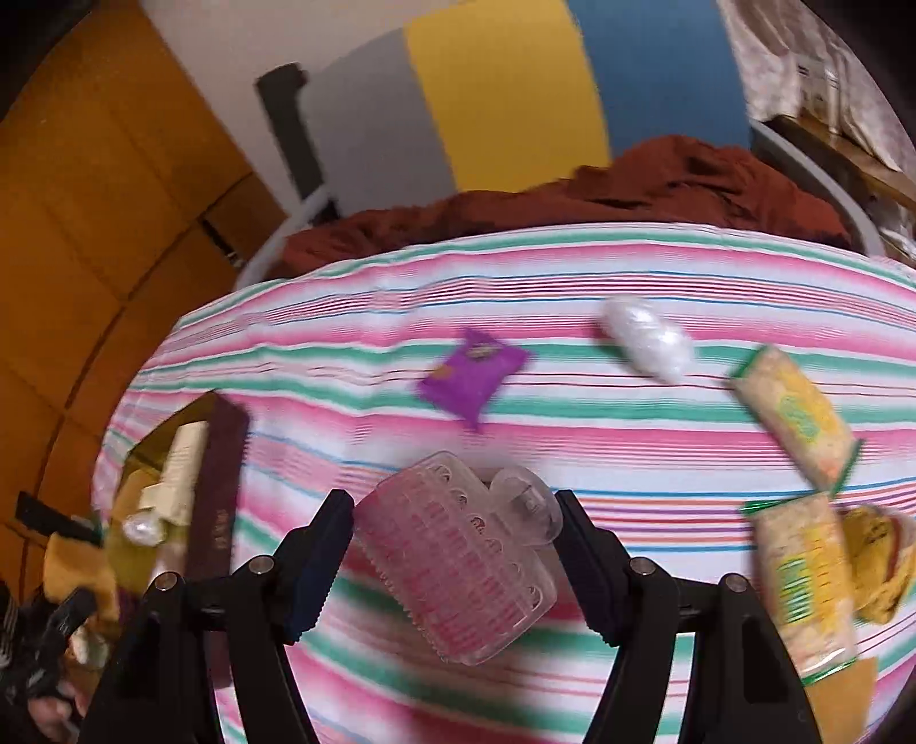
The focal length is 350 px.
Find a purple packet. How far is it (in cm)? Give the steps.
Position in the image: (472, 377)
Edge pixels: (445, 411), (496, 339)
Size in pixels = sqrt((496 - 445)^2 + (411 - 339)^2) = 88 px
Actual size ≈ 5.8 cm
Depth = focal length * actual size / size in pixels = 350 * 5.8 / 88 = 23.1 cm
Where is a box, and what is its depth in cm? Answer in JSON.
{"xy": [171, 487], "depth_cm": 24.0}
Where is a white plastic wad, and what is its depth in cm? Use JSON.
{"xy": [647, 338], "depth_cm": 18.6}
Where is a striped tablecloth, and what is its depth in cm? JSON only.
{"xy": [572, 447], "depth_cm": 19.5}
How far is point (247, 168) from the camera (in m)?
1.02
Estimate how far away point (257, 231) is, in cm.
112.8
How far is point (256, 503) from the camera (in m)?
0.26
